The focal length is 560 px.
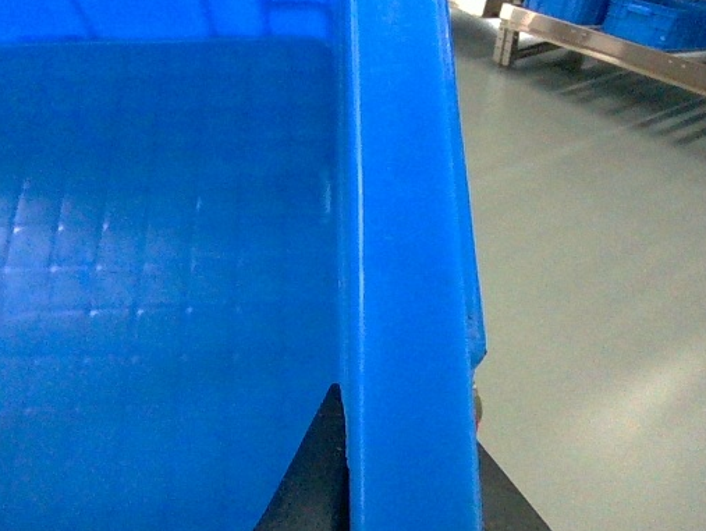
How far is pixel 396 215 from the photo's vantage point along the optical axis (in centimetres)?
7.6

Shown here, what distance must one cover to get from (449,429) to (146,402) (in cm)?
18.2

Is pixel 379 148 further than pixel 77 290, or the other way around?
pixel 77 290

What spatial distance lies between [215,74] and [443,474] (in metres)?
0.254

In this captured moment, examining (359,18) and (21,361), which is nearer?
(359,18)

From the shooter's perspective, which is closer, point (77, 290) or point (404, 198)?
point (404, 198)

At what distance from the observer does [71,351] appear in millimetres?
229

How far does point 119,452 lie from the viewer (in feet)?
0.698

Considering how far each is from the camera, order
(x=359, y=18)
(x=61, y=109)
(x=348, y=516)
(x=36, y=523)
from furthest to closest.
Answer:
(x=61, y=109)
(x=36, y=523)
(x=359, y=18)
(x=348, y=516)

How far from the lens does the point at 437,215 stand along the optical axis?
3.00 inches

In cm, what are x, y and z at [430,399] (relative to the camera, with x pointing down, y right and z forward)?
(1.7, 1.0, 7.0)

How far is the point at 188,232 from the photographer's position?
0.251 m

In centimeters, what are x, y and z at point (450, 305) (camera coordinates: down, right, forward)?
(0.5, 1.3, 7.3)

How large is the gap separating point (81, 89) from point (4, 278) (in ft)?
0.331

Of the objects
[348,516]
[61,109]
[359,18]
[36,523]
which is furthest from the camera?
[61,109]

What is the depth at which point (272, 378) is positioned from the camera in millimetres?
223

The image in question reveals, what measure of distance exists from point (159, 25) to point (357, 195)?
244 millimetres

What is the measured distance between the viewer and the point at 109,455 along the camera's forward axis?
0.212m

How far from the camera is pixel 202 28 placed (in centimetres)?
27.5

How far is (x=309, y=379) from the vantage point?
0.222 metres

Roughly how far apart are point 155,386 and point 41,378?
4.9cm

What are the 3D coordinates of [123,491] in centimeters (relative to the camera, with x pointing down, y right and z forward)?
(8.6, -8.7, 20.7)

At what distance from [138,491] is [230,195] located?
0.428ft
